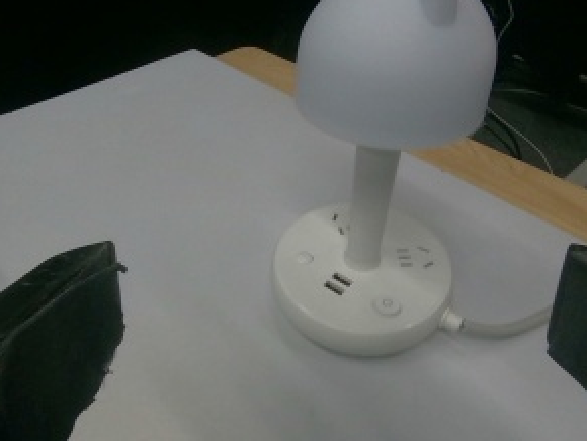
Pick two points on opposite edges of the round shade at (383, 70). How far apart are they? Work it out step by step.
Physical size ≈ 7.9 cm
Edge pixels: (298, 70), (492, 70)
Size in the image = 492 − 298 = 194 px
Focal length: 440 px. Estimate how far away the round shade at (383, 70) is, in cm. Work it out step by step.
Distance = focal length × physical size ÷ size in the image = 440 × 7.9 ÷ 194 = 17.9 cm
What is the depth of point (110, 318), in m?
0.081
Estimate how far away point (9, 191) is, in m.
0.391
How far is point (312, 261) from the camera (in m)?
0.287
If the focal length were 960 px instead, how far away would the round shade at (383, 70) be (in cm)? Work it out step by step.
Distance = focal length × physical size ÷ size in the image = 960 × 7.9 ÷ 194 = 39.1 cm
